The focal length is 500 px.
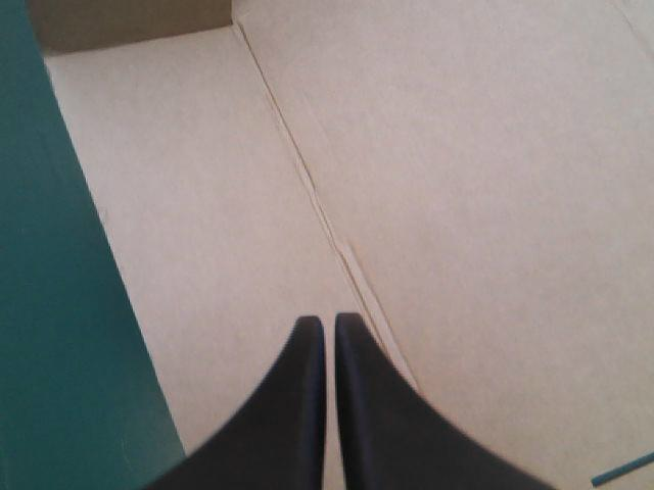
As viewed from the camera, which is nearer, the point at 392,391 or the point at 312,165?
the point at 392,391

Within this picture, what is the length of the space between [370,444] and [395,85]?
23.2 centimetres

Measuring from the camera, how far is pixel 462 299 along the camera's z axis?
254mm

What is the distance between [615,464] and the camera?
23.5 centimetres

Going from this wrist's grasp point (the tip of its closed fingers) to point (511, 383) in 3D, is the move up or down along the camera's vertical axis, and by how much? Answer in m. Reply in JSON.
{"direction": "down", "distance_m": 0.048}

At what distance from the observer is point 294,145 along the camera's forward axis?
27.4 centimetres

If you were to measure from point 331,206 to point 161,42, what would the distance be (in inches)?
5.52

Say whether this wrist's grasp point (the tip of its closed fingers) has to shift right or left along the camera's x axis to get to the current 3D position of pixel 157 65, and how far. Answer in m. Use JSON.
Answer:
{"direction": "left", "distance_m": 0.096}

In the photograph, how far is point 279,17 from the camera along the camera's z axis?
0.287 metres

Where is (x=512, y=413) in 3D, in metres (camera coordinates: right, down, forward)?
(0.091, 0.093, 0.244)

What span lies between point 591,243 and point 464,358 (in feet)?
0.277

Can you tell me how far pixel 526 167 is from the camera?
10.18 inches

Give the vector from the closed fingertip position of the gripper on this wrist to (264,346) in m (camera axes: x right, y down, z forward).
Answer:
(-0.032, 0.034, 0.142)

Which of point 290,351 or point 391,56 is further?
point 391,56

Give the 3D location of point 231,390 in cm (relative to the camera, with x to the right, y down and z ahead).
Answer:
(-4.7, 8.7, 26.0)

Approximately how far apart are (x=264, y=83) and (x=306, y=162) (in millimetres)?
53

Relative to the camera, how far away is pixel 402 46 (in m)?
0.277

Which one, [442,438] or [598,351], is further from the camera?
[598,351]

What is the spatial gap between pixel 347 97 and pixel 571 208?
12.8 cm

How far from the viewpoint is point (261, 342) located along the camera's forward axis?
0.862 feet

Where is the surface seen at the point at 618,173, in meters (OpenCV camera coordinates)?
(0.147, -0.023, 0.254)

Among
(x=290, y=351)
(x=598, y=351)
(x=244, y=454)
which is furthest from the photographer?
(x=598, y=351)

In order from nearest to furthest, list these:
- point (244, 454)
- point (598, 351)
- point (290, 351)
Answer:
point (244, 454) < point (290, 351) < point (598, 351)

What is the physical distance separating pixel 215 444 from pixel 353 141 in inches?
8.48

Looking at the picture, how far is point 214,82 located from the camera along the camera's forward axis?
287mm

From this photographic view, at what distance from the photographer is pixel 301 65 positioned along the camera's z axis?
0.280 meters

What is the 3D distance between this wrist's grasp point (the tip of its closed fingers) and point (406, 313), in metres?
0.144
